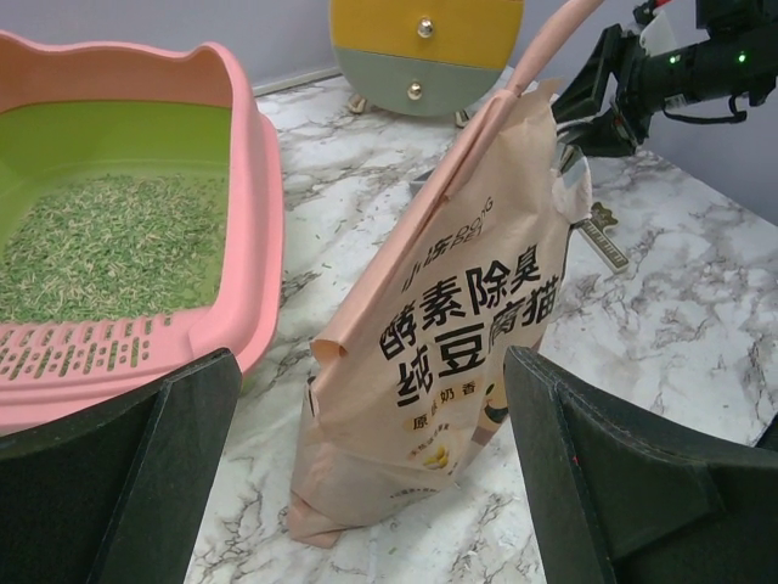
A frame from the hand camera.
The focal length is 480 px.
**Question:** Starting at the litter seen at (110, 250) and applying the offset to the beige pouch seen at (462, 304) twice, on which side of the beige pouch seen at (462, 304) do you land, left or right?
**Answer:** right

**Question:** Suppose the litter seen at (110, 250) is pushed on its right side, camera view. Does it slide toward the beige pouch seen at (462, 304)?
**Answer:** no

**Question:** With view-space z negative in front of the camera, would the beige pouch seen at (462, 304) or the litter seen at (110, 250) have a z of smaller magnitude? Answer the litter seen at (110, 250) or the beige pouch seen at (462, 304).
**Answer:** the beige pouch

